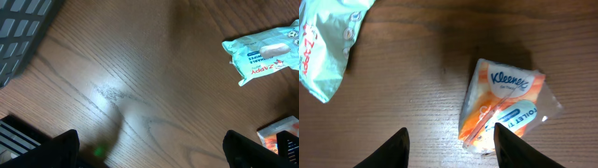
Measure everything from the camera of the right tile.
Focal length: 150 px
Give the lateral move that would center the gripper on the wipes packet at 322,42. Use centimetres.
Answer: left: 9.7 cm
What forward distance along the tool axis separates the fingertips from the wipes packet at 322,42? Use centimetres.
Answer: 4.7 cm
